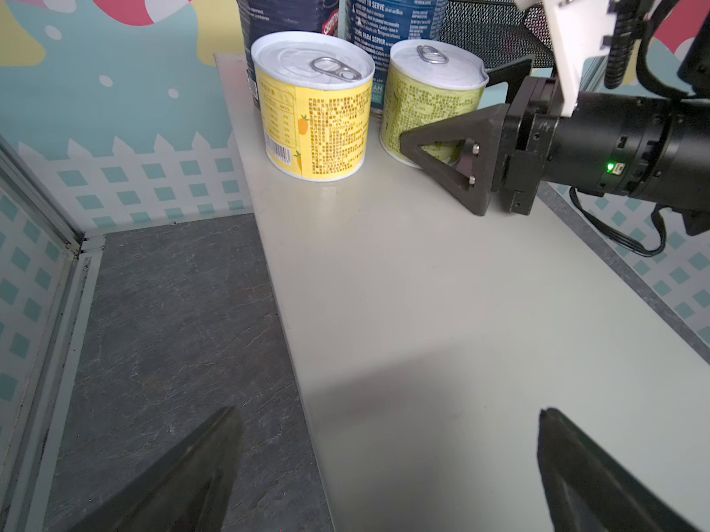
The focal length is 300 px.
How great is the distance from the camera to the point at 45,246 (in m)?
0.59

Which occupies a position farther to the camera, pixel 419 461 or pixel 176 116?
pixel 176 116

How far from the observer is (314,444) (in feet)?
0.40

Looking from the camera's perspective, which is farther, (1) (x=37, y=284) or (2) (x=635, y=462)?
(1) (x=37, y=284)

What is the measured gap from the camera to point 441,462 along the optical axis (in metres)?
0.12

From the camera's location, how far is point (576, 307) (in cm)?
16.5

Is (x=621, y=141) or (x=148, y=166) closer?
(x=621, y=141)

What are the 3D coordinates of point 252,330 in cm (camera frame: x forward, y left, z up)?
(52.3, 16.7, -9.9)

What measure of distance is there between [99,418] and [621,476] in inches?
22.32

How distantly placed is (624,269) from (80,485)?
41.47 inches

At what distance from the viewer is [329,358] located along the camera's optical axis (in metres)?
0.14

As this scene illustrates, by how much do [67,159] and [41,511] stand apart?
18.65 inches

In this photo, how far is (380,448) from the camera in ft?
0.39

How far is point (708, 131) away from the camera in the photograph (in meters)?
0.14

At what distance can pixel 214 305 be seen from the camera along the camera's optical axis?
0.55 metres

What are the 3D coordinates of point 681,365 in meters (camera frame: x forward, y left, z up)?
(0.147, -0.180, -0.052)

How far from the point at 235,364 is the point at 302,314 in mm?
391
